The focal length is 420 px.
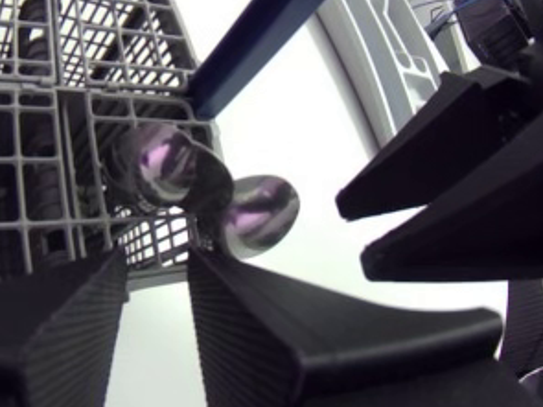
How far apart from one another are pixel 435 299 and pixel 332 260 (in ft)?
0.693

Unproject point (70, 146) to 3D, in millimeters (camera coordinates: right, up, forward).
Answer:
(-71, 20, 135)

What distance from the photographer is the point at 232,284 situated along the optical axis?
0.075 metres

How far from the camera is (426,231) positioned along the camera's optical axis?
11.6 cm

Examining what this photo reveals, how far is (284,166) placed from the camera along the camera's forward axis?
38.0cm

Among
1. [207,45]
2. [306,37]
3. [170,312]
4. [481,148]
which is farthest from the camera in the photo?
[306,37]

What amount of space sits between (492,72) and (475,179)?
8.0cm

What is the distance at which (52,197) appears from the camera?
12.6 cm

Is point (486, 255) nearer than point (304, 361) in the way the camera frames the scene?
No

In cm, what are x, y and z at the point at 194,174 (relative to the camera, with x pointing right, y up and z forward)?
(-2.5, 0.9, 13.2)

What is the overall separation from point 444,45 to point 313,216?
3.840 feet

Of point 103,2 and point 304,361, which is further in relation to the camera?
point 103,2

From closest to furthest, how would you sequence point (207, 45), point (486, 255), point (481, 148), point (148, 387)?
point (486, 255), point (481, 148), point (148, 387), point (207, 45)

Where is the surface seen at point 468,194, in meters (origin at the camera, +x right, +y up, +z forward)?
(0.058, 0.001, 0.111)

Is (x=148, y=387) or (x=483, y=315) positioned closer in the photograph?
(x=483, y=315)

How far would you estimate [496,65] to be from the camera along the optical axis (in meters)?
1.246

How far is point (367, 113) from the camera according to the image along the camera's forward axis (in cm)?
51.4

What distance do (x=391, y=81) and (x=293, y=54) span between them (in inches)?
6.68

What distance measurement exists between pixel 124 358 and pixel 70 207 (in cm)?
14.1

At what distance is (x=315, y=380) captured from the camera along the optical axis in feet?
0.136

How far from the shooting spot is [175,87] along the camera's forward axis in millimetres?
167

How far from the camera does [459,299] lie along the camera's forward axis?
0.555 metres

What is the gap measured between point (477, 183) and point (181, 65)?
133mm
